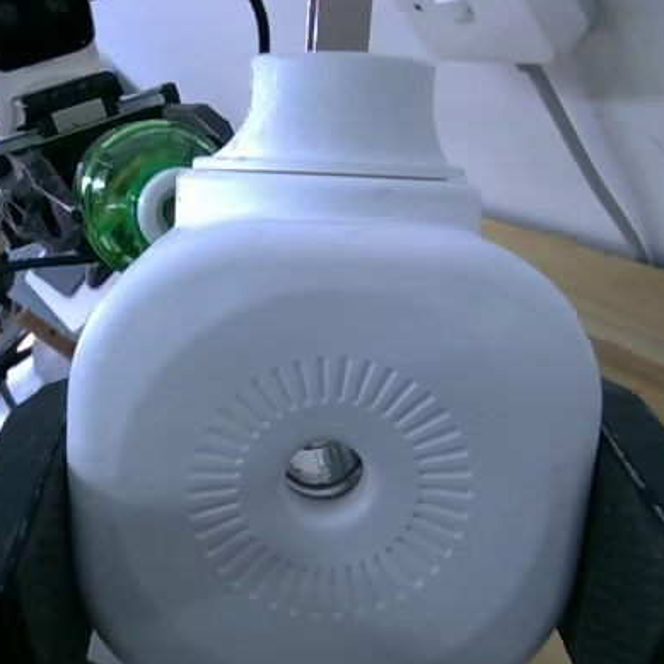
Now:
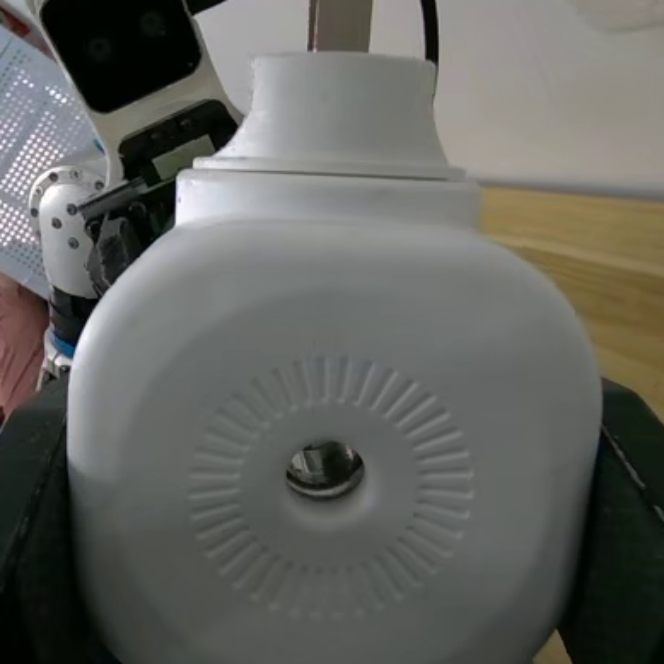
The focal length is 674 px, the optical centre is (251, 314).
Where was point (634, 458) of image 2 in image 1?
on the gripper
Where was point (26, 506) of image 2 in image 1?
on the gripper
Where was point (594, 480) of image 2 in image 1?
on the gripper
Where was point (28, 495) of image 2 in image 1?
on the gripper
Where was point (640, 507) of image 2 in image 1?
on the gripper
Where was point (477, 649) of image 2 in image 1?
on the gripper
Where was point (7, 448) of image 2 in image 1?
on the gripper
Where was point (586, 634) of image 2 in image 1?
on the gripper
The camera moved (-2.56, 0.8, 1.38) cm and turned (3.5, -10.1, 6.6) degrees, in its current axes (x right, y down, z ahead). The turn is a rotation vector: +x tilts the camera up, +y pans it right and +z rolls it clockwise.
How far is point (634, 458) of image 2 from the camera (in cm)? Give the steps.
Match in image 1: it moves with the camera, so can't triangulate
Estimated depth ~ 6.9 cm
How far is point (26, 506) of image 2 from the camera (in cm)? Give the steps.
Match in image 1: it moves with the camera, so can't triangulate
Estimated depth ~ 6.6 cm
